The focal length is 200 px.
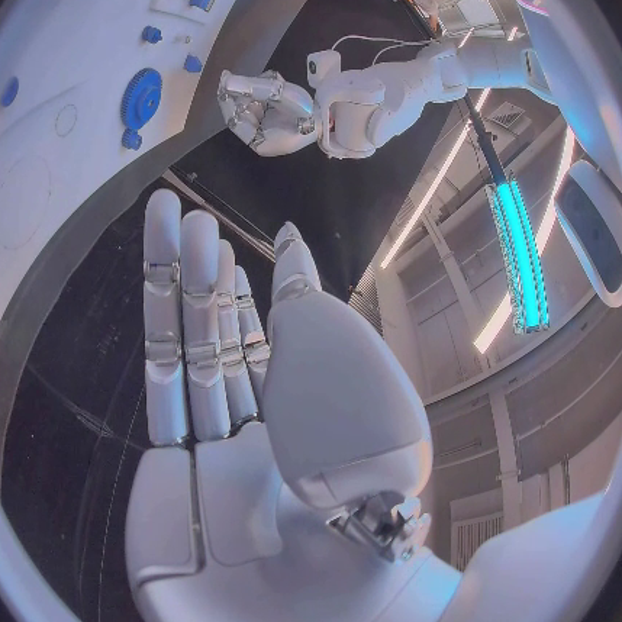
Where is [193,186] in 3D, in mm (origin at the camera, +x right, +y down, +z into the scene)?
(-619, -531, 835)

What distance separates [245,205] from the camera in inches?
40.71

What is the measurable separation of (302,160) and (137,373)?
3.854ft

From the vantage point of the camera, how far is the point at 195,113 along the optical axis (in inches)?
10.34

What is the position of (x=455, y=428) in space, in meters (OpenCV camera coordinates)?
(1.657, 1.071, 1.743)

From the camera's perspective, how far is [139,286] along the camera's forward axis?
566 millimetres

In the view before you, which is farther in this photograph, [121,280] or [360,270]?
[360,270]

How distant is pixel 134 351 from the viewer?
50.4 cm

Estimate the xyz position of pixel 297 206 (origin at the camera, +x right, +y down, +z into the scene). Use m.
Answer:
(-0.075, -0.511, 1.125)

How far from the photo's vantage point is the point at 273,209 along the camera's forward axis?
1093 millimetres

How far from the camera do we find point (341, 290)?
1361mm

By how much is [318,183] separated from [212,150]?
649 millimetres

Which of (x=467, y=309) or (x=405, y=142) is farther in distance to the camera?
(x=467, y=309)

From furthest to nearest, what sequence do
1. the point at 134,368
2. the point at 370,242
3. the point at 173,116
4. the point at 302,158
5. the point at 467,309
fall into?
the point at 467,309
the point at 370,242
the point at 302,158
the point at 134,368
the point at 173,116

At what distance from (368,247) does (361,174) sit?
416 millimetres

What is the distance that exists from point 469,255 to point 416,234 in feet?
2.919

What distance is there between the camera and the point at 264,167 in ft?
3.229

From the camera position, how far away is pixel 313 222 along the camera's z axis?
3.905 ft

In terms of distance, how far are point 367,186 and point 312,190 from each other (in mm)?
379

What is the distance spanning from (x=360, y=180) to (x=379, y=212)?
0.234 metres

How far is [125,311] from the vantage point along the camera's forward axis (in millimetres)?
506

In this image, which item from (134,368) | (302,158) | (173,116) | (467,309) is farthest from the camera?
(467,309)

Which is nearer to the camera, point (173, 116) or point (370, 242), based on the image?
point (173, 116)
